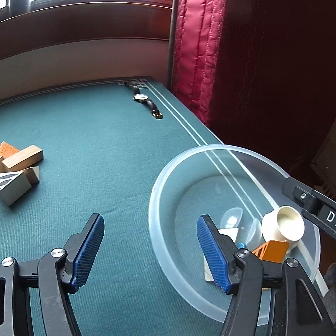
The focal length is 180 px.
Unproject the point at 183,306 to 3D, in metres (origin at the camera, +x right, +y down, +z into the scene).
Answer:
(0.017, 0.121, 0.127)

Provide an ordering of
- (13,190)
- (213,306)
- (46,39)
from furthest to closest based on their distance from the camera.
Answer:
(46,39) > (13,190) > (213,306)

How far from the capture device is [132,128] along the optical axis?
29.4cm

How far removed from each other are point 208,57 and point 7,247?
0.423 meters

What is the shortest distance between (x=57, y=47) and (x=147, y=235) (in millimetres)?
477

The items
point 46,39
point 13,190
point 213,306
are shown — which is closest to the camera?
point 213,306

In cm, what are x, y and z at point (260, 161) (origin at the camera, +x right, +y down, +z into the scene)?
(13.7, -1.0, 24.5)

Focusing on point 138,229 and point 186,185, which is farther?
point 186,185

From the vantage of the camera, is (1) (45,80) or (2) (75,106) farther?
(1) (45,80)

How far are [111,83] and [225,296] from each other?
49.6 cm

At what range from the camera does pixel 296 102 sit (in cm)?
43.6

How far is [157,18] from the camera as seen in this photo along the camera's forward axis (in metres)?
0.380

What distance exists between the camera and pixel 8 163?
16.2 cm

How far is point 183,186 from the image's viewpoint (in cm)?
21.8

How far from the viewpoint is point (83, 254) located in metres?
0.072

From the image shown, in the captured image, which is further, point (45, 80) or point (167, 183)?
point (45, 80)

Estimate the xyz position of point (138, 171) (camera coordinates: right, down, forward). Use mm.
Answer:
(-38, 4, 229)

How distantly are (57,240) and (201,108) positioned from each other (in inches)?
13.79

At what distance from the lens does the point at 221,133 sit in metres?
0.393

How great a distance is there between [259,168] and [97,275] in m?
0.250

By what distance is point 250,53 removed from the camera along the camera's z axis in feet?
0.916

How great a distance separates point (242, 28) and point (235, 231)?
0.336 m

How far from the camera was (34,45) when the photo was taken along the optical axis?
0.280 meters
